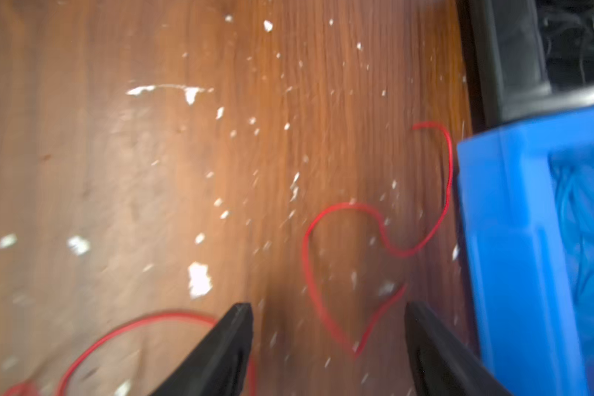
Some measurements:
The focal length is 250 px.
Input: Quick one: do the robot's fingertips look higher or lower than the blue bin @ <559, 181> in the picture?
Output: lower
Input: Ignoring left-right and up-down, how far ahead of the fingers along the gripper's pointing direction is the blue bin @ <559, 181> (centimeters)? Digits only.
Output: 11.3
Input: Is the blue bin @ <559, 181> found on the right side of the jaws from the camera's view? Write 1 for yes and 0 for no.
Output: 1
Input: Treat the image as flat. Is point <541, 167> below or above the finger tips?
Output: above
